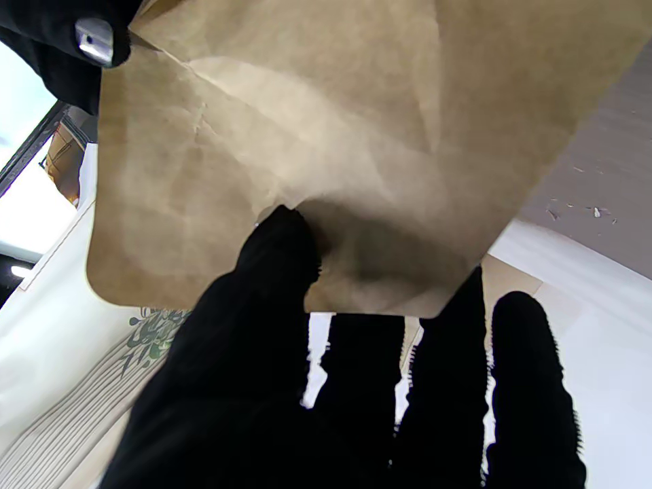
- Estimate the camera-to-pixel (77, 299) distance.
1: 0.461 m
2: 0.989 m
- 2: 0.989 m
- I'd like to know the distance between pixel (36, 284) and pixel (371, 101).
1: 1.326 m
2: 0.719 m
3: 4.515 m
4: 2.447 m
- 1: 1.326 m
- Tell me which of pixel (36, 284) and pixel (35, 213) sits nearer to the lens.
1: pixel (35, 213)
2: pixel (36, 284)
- 2: pixel (36, 284)
